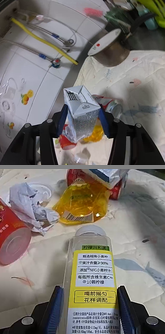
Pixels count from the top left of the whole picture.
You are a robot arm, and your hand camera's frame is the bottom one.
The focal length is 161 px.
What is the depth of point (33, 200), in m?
0.197
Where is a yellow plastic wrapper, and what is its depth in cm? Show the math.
Position in the image: (83, 206)
Opposite edges: (52, 206), (108, 198)
Size in pixels = sqrt((108 - 52)**2 + (206 - 198)**2) = 57 px
Real size ~ 8.9 cm
Depth = focal length * real size / size in pixels = 161 * 8.9 / 57 = 25.1 cm
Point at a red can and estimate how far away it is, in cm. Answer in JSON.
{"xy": [74, 172], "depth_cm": 27.6}
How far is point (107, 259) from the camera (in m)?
0.127
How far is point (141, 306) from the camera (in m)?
0.092
